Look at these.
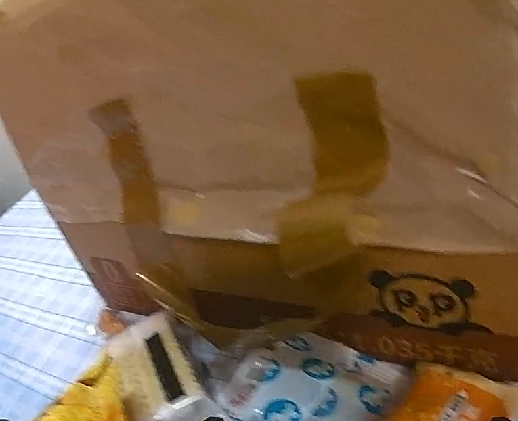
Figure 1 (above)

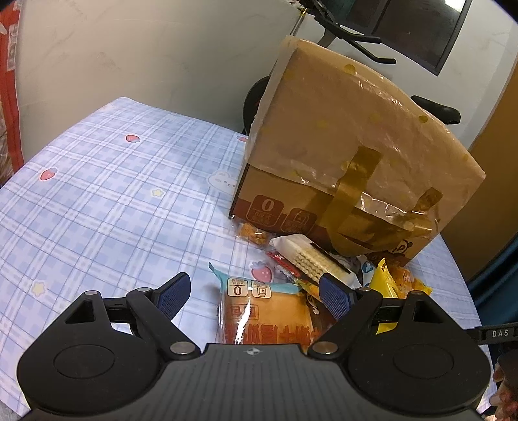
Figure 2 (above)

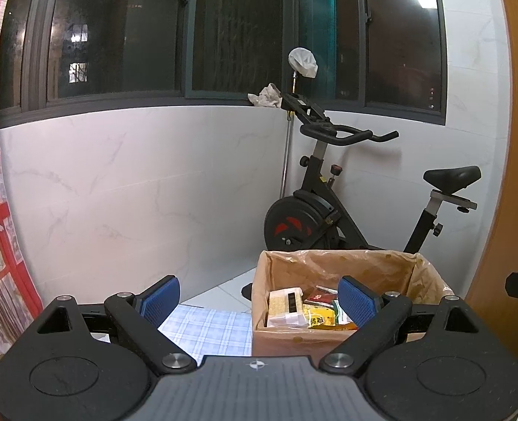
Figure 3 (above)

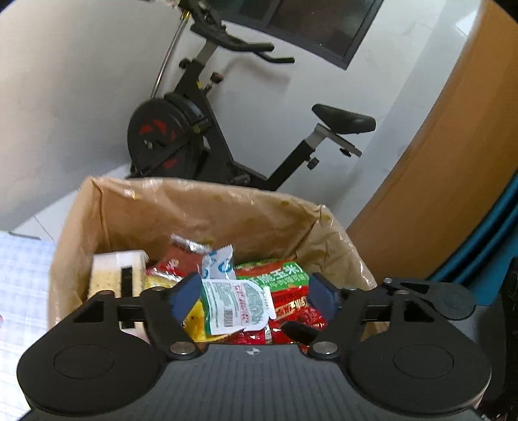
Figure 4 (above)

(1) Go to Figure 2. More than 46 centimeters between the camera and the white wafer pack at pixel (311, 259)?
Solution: No
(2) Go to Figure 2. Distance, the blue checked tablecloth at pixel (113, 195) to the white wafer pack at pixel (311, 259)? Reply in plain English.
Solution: Roughly 26.8 centimeters.
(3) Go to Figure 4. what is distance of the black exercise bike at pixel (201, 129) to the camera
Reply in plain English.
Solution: Looks like 115.1 centimeters.
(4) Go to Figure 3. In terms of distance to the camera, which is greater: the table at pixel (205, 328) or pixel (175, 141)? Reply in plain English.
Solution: pixel (175, 141)
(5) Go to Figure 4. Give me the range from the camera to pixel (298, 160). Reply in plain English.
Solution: Pixel (298, 160) sits about 107.3 centimeters away.
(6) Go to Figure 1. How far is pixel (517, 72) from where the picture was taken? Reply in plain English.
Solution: The camera is 13.1 centimeters from pixel (517, 72).
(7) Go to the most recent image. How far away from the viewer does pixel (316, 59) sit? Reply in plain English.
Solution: It's about 112.4 centimeters away.
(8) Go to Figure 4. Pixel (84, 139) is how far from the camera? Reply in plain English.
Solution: It's roughly 100.8 centimeters from the lens.
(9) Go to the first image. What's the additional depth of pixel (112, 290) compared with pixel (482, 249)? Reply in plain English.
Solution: It's 16.8 centimeters deeper.
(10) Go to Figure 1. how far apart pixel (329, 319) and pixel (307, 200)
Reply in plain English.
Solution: 9.1 centimeters or so.
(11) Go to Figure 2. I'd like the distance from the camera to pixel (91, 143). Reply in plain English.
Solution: The camera is 33.8 centimeters from pixel (91, 143).
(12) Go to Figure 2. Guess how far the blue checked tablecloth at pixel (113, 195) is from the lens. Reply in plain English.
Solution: I'd say 29.0 centimeters.
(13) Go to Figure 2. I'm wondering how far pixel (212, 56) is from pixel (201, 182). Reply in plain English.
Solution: My estimate is 104.9 centimeters.
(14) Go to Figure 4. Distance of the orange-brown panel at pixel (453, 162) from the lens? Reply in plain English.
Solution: Maybe 49.3 centimeters.
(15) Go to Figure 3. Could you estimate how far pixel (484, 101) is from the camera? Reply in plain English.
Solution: Maybe 101.7 centimeters.
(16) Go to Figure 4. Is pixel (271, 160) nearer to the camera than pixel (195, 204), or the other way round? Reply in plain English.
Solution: The closer one is pixel (195, 204).
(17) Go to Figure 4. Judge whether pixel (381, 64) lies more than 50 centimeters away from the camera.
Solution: Yes
